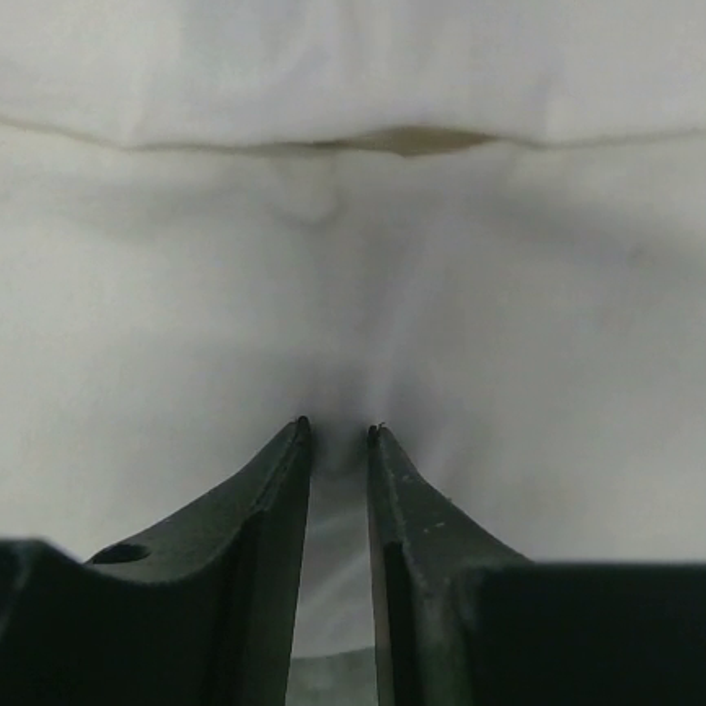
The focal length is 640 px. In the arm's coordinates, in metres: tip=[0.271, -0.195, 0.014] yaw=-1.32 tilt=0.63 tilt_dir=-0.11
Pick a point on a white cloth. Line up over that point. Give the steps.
White cloth: at (620, 346)
Going straight down, the gripper lands at: (331, 427)
Gap right in the image ~ 0.076 m
Gap up in the image ~ 0.017 m
Image right, in the arm's axes = (cos(yaw), sin(yaw)) = (cos(-1.32), sin(-1.32)) = (0.248, -0.969)
Image up, in the arm's axes = (-sin(yaw), cos(yaw)) = (0.969, 0.248)
Move = gap right * image right + gap up * image up = 0.076 * (0.248, -0.969) + 0.017 * (0.969, 0.248) = (0.035, -0.069) m
Target = tip + move = (0.271, -0.195) + (0.035, -0.069) = (0.306, -0.264) m
Distance to move = sqrt(0.035**2 + (-0.069)**2) = 0.077 m
Lined up already (within 0.02 m)? 0.077 >= 0.02, so no
